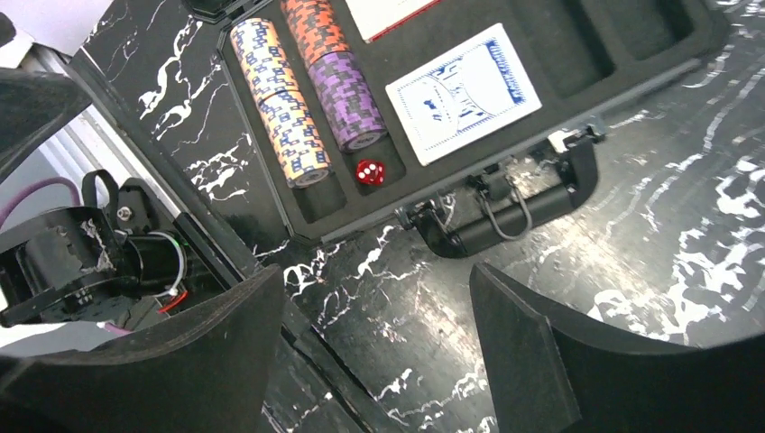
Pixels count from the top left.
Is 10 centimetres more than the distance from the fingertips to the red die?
no
